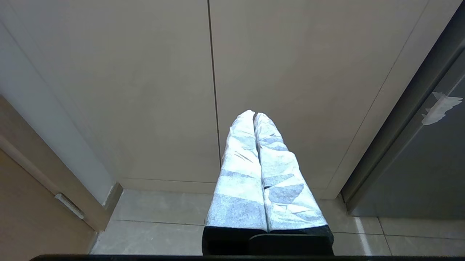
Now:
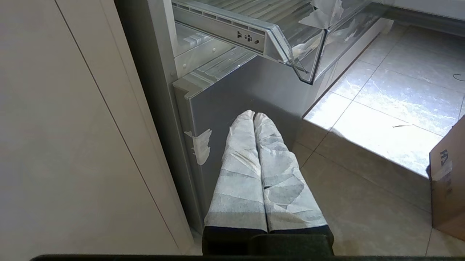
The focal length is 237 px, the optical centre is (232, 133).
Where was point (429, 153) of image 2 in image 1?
out of view
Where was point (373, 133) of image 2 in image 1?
out of view
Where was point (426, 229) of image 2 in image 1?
out of view
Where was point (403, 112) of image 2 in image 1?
out of view
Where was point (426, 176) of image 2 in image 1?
out of view
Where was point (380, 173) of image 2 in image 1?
out of view
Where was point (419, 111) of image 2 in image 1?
out of view
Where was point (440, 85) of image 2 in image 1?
out of view
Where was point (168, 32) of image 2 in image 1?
out of view
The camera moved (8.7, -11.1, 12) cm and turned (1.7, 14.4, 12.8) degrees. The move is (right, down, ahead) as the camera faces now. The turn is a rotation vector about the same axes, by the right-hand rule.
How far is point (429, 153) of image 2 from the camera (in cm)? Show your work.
In image 1: out of view, so can't triangulate
Depth by eye ≈ 122.7 cm
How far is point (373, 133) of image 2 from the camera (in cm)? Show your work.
In image 1: out of view, so can't triangulate
Depth by eye ≈ 131.9 cm
